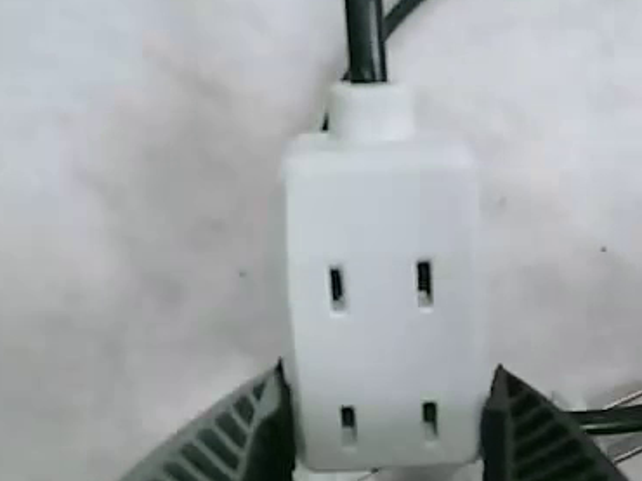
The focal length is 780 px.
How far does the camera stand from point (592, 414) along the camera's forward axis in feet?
0.490

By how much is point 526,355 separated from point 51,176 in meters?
0.112

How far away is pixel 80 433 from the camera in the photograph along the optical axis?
0.631ft

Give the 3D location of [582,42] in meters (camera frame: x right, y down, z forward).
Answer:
(0.052, -0.039, 0.154)

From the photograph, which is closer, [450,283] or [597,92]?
[450,283]

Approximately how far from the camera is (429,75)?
159 mm

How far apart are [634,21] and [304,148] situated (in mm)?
87

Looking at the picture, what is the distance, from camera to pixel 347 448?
112 mm

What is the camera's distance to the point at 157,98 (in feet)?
0.543

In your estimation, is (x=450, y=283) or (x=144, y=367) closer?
(x=450, y=283)

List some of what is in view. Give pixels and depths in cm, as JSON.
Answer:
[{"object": "table", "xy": [72, 9], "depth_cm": 16.2}]

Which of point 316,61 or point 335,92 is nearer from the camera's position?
point 335,92

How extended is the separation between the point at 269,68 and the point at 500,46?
4.7 centimetres

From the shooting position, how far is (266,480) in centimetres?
10.5

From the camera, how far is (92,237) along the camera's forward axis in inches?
6.95

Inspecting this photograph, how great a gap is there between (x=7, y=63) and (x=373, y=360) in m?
0.107

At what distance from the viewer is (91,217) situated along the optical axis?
0.175m

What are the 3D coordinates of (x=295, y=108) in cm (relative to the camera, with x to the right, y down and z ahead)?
(-0.5, -2.7, 16.4)
